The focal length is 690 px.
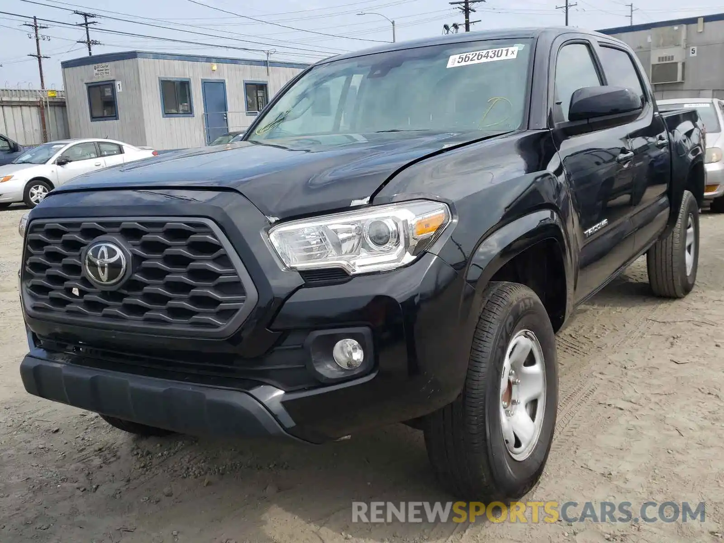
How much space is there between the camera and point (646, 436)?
10.6 ft

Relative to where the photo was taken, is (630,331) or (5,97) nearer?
(630,331)

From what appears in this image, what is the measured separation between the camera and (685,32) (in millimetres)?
32812

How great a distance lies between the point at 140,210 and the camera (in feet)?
7.32

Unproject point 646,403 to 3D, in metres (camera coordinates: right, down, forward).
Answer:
(1.47, 0.68, 3.59)

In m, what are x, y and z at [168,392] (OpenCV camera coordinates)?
(-0.61, 0.38, 2.18)

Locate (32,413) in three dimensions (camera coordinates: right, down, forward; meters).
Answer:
(-1.81, 0.78, 3.82)

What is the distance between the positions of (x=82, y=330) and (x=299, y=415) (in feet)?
2.77

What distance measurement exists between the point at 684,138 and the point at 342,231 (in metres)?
3.92

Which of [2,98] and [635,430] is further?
[2,98]

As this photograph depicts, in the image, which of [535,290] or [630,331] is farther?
[630,331]

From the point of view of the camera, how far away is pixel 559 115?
3.32m

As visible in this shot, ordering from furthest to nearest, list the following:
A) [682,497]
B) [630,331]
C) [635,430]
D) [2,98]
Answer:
[2,98] → [630,331] → [635,430] → [682,497]

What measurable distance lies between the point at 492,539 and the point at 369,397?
2.72 feet

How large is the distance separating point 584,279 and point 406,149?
132 cm

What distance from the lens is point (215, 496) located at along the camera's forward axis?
2904 millimetres

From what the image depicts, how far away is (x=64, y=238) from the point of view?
2.39 meters

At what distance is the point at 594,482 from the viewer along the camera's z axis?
9.32 feet

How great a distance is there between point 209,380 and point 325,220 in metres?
0.63

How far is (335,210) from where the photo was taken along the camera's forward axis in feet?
7.11

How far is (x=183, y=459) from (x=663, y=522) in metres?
2.07

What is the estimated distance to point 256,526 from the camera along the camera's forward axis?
2.65 metres

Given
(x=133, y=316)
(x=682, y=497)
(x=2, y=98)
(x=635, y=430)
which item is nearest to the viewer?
(x=133, y=316)
